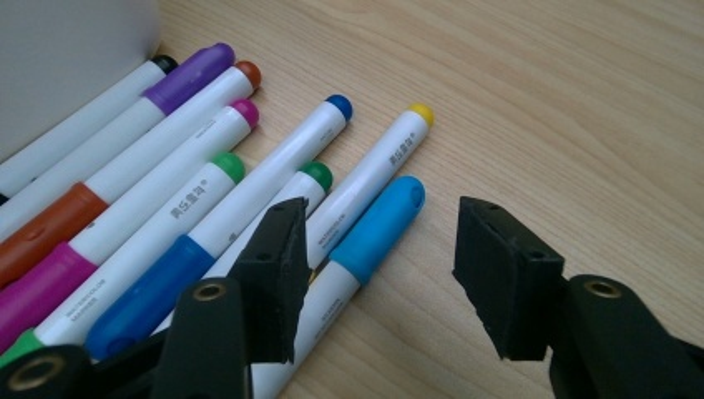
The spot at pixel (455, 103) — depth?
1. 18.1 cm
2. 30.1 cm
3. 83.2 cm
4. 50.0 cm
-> 1.
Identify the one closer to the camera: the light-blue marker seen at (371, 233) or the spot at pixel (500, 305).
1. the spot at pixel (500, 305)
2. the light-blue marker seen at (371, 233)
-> 1.
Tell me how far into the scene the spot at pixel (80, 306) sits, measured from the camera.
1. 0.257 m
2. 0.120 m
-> 2.
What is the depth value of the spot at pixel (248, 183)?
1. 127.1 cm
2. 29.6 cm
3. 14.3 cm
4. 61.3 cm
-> 3.
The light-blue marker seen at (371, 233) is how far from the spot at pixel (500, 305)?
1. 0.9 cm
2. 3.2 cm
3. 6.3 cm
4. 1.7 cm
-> 3.
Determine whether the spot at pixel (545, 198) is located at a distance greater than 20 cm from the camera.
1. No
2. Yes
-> 1.
